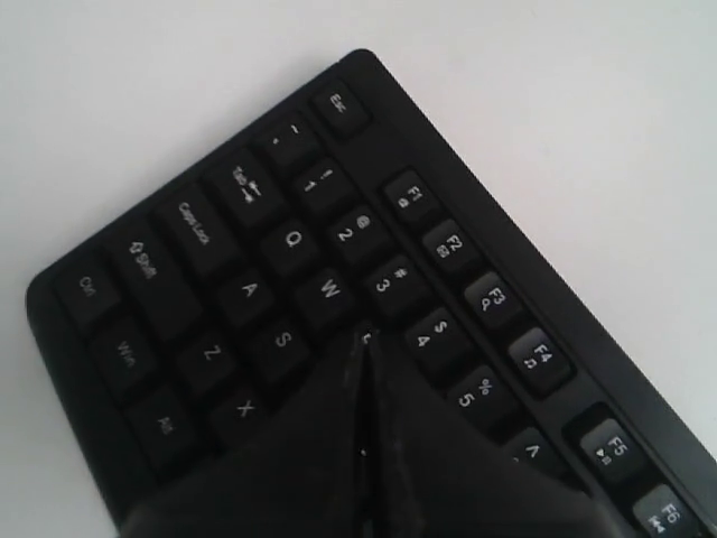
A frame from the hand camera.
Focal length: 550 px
Give me the difference in range between the spot at (271, 72) and the spot at (677, 463), the first being farther. Measure in m. Reply in plain English.
By about 0.061 m.
Give me the difference in range between the spot at (493, 141) and the spot at (462, 238), the first being farther. Measure in m. Reply in plain English.
By about 0.030 m.
Give me the difference in range between the spot at (636, 425) and the spot at (428, 479), the first being farther. Measure in m. Reply in plain English.
By about 0.082 m.
